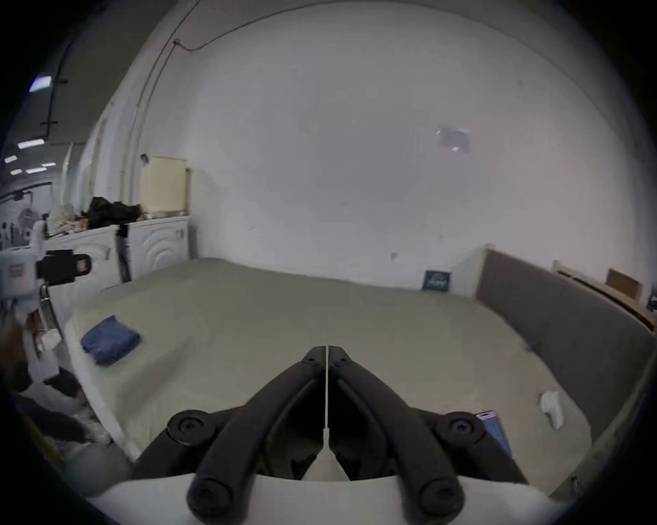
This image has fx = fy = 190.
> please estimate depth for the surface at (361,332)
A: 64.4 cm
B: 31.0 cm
A
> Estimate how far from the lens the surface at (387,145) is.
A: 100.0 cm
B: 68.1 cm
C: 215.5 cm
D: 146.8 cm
A
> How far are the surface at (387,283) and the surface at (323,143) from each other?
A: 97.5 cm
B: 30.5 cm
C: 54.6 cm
A
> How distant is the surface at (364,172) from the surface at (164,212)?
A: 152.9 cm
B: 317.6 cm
A
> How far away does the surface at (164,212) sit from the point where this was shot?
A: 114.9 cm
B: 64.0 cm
A
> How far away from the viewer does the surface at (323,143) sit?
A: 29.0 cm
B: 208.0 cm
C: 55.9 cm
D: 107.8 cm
D
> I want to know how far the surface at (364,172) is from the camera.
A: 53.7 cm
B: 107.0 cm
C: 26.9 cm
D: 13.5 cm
B
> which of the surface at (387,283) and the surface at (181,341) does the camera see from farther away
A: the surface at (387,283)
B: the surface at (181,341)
A
